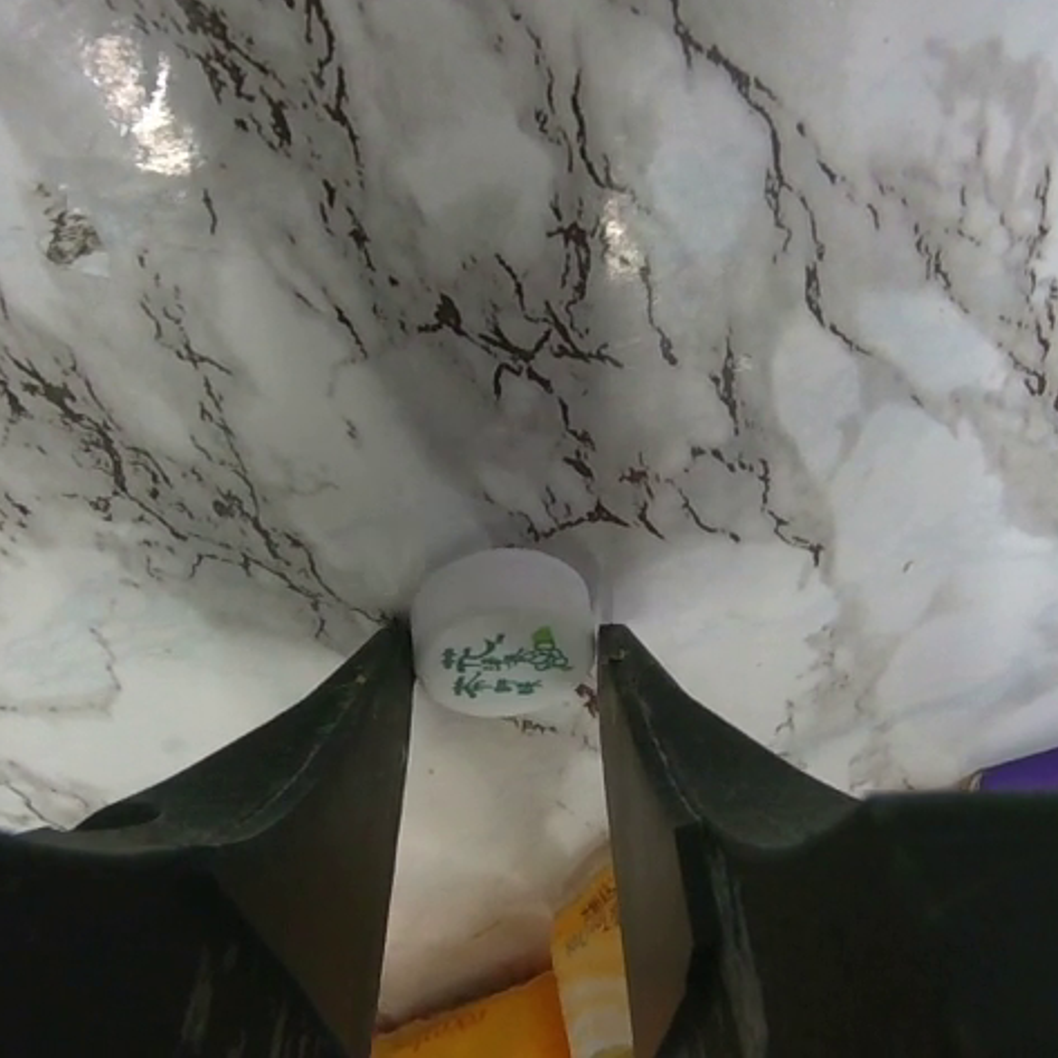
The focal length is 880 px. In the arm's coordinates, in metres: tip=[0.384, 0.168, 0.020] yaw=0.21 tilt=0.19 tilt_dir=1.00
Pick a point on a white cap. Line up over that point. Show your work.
White cap: at (504, 627)
Going straight down, the gripper lands at: (502, 641)
Error right in the picture ~ 0.000 m
Error up in the picture ~ 0.012 m
Picture right, in the arm's axes = (cos(yaw), sin(yaw)) = (cos(0.21), sin(0.21)) = (0.978, 0.208)
Picture up, in the arm's axes = (-sin(yaw), cos(yaw)) = (-0.208, 0.978)
Move = error right * picture right + error up * picture up = 0.000 * (0.978, 0.208) + 0.012 * (-0.208, 0.978) = (-0.002, 0.012) m
New position = tip + move = (0.384, 0.168) + (-0.002, 0.012) = (0.382, 0.180) m
Length of the move = sqrt((-0.002)**2 + 0.012**2) = 0.012 m
Lined up already (within 0.02 m)? 0.012 < 0.02, so yes
